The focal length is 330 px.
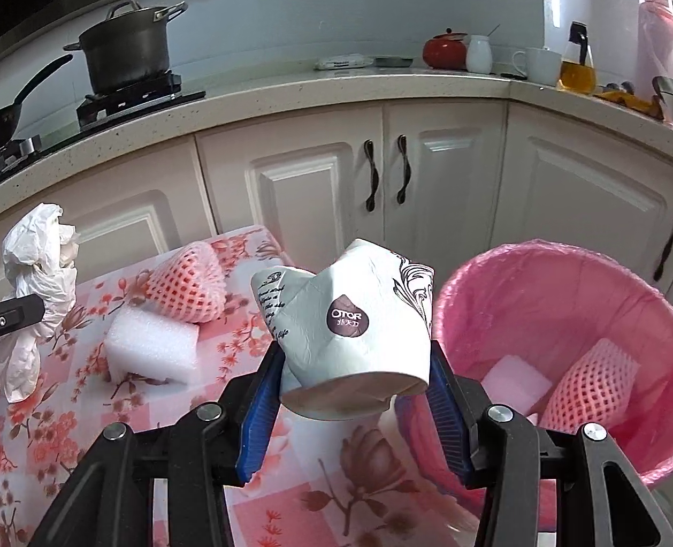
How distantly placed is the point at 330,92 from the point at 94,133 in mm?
364

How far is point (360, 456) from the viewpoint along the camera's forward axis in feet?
0.67

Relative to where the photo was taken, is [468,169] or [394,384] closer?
[394,384]

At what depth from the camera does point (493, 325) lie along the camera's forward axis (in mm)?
301

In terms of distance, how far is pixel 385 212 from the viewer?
0.60 metres

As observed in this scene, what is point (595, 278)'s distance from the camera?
244mm

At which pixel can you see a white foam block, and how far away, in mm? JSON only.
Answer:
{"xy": [151, 344], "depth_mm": 240}

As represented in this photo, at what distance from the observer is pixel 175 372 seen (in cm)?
24.8

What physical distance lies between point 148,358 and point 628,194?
676 mm

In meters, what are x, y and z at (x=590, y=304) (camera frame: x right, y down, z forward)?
(0.252, 0.032, 0.257)

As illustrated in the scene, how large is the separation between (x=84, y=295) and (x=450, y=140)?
0.67 m

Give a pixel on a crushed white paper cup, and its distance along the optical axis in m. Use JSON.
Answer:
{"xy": [352, 323], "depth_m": 0.092}

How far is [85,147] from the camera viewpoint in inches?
12.21

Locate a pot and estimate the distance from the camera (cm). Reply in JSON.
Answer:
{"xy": [130, 47], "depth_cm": 42.2}

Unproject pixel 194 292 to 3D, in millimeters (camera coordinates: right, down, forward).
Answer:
(-126, 17, 275)

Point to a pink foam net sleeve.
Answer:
(189, 285)

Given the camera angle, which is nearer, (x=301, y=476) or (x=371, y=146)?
(x=301, y=476)

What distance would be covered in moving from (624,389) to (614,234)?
35.9cm

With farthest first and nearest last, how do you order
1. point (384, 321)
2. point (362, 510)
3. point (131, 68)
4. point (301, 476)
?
point (131, 68) > point (301, 476) > point (362, 510) > point (384, 321)

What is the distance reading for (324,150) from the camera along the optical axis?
487mm

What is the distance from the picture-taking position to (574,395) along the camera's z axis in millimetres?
226
